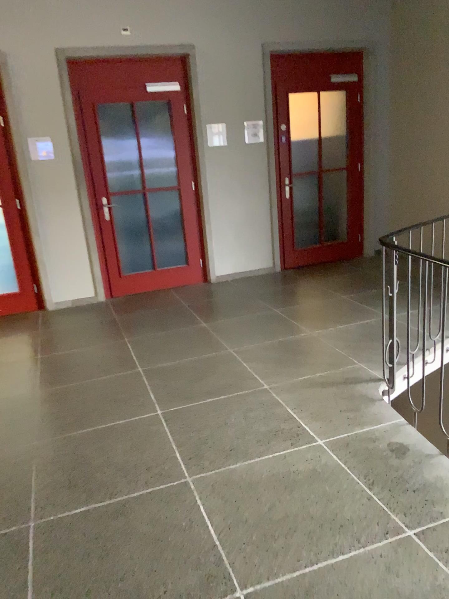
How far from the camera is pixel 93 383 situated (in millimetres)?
3344

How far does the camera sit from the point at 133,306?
4.96 metres

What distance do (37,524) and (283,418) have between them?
4.31 feet

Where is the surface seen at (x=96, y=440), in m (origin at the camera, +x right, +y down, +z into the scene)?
(-0.68, 0.79, 2.67)

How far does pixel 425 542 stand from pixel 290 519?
1.65ft

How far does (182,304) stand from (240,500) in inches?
115

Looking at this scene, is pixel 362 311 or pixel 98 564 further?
pixel 362 311

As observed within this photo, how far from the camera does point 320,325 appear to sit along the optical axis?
4070mm

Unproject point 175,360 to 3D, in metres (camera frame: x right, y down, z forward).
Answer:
(-0.35, 0.49, 3.62)

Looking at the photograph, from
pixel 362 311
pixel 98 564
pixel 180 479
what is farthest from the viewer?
pixel 362 311

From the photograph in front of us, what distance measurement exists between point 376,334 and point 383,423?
130 cm

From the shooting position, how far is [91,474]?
237 centimetres

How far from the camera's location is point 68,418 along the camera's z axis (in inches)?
114

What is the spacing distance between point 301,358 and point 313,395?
55 centimetres

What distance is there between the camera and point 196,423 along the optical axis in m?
2.76

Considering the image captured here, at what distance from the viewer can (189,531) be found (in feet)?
6.48

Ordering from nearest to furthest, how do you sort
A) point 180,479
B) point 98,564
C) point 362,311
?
1. point 98,564
2. point 180,479
3. point 362,311

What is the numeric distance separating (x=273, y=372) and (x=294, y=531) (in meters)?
1.43

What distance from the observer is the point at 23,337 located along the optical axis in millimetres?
4348

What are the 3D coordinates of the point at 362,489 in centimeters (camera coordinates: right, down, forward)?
(60, 84, 213)

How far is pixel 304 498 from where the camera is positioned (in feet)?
6.90

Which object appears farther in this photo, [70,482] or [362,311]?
[362,311]
